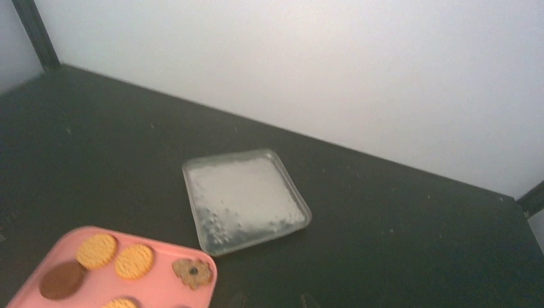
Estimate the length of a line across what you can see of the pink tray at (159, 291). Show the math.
Actual size ≈ 22.2 cm
Edge pixels: (37, 267), (215, 267)
Apparent size = 215 − 37 = 178 px
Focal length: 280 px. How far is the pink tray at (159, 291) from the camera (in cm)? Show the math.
Distance = focal length × actual size ÷ apparent size = 280 × 22.2 ÷ 178 = 34.9 cm
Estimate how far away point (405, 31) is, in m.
0.453
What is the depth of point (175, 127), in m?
0.589
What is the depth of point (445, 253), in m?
0.463
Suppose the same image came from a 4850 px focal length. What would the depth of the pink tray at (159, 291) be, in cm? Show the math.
Distance = focal length × actual size ÷ apparent size = 4850 × 22.2 ÷ 178 = 604.9 cm
